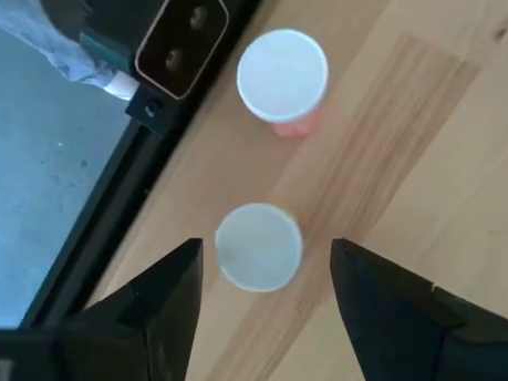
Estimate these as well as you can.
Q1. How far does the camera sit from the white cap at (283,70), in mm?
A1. 102

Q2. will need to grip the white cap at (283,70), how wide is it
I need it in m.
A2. 0.026

